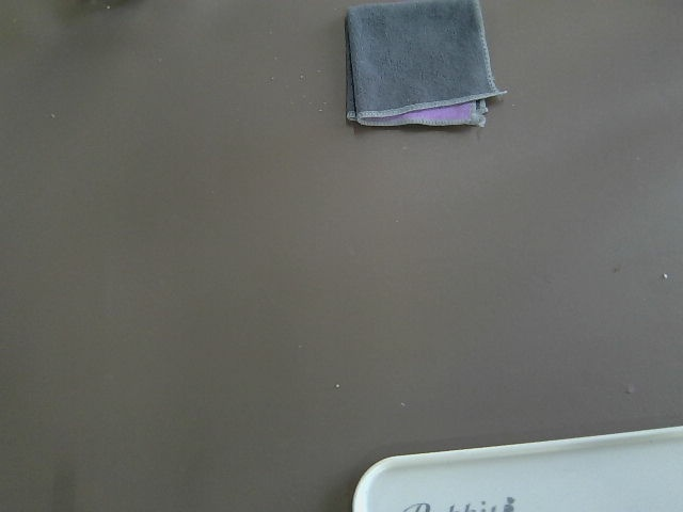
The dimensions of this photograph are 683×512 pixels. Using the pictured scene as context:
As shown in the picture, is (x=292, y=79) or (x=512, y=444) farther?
(x=292, y=79)

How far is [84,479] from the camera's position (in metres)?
0.380

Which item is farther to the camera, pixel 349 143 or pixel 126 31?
pixel 126 31

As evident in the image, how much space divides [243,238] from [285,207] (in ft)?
0.146

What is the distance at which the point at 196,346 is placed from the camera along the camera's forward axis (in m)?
0.401

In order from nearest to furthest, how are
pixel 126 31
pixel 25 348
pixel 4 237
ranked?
pixel 25 348 → pixel 4 237 → pixel 126 31

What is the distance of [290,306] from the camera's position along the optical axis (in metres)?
0.405

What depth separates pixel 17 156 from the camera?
45.4cm

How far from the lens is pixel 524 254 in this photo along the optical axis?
1.330 feet

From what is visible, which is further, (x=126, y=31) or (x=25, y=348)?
(x=126, y=31)

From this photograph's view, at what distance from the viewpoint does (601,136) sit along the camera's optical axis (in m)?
0.428

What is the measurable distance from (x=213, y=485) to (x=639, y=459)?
0.316 m

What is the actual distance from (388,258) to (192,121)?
0.725 ft

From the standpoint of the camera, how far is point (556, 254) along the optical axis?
40.4 cm

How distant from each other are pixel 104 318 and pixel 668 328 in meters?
0.454

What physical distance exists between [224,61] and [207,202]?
142mm

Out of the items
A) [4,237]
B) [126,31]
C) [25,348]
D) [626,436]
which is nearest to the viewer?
[626,436]

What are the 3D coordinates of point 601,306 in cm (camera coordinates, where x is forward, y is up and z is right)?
(39.1, -4.2, 20.5)

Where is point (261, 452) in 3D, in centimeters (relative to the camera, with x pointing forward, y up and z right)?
(37.8, -15.2, -6.2)

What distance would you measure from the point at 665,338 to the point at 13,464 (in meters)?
0.520

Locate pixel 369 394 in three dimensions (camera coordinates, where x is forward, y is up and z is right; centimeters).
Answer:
(38.4, -10.9, 2.1)

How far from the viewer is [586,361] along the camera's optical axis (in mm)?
382

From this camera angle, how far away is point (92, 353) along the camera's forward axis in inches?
15.92
